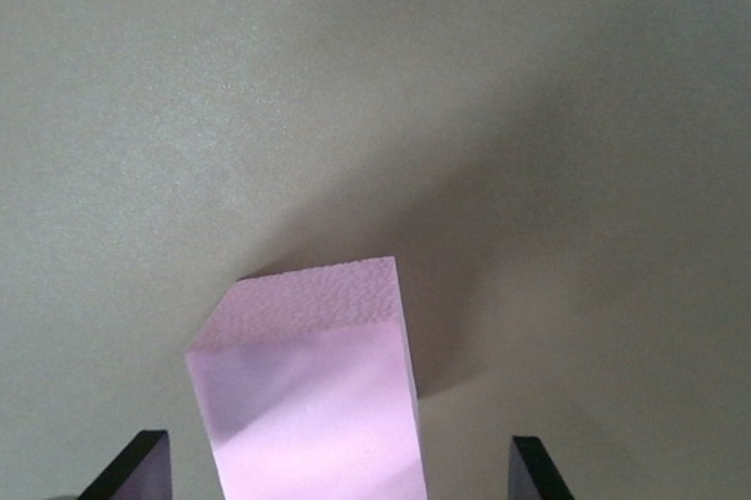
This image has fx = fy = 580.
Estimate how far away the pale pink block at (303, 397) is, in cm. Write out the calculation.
Physical span: about 6.1 cm
Opposite edges: (201, 414), (414, 380)
Span in the image = sqrt((414 - 201)^2 + (414 - 380)^2) = 216 px
Depth = focal length * physical span / span in the image = 580 * 6.1 / 216 = 16.4 cm
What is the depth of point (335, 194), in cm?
20.3
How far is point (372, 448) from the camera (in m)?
0.166
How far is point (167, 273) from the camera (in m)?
0.212
